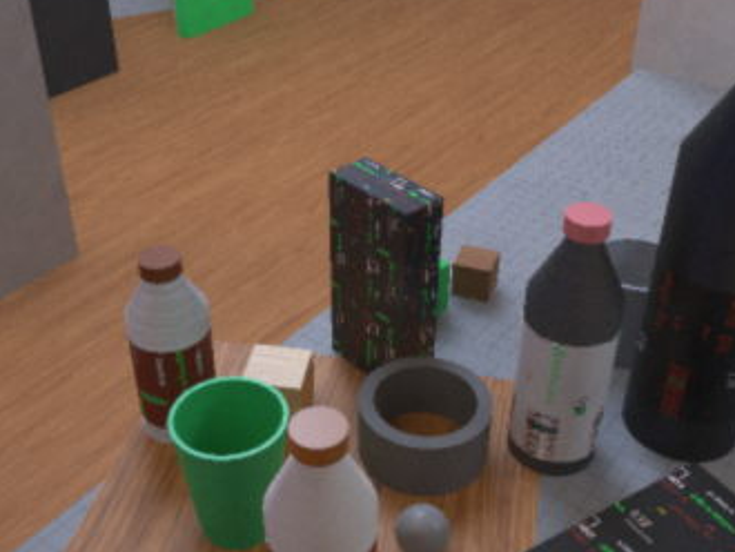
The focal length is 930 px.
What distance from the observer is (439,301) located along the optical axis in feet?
2.74

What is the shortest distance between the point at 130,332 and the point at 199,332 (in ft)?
0.16

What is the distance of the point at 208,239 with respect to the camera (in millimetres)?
2271

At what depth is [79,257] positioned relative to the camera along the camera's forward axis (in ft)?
7.22

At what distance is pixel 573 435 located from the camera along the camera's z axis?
2.157 feet

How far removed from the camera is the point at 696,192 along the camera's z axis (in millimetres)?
588

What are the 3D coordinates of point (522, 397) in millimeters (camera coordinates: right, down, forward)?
(110, 87, 662)

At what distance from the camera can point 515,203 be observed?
1.01m

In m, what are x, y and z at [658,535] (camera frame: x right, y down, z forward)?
(0.191, 0.171, 0.615)

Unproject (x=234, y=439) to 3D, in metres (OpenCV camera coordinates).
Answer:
(-0.092, 0.114, 0.641)

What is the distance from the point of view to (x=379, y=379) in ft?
2.28

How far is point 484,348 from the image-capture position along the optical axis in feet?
2.63

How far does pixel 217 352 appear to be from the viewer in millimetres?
794
